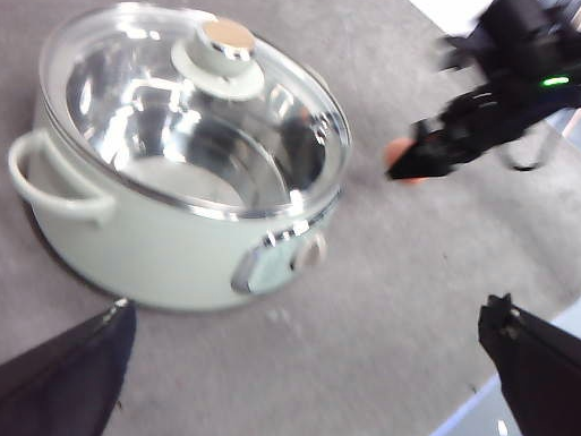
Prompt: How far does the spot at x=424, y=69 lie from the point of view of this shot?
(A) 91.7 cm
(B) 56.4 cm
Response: (A) 91.7 cm

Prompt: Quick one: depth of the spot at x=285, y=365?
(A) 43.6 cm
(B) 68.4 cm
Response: (A) 43.6 cm

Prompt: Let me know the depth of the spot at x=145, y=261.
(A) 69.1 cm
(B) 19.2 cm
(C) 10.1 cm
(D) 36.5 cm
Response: (D) 36.5 cm

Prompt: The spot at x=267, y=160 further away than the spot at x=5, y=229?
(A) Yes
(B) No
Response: (A) Yes

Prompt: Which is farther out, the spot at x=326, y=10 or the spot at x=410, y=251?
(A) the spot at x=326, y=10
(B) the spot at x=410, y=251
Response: (A) the spot at x=326, y=10

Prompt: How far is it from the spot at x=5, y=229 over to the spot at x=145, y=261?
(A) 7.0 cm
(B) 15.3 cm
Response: (B) 15.3 cm

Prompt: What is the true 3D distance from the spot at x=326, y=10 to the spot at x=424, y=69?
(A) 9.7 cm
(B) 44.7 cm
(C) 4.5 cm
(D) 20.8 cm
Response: (D) 20.8 cm

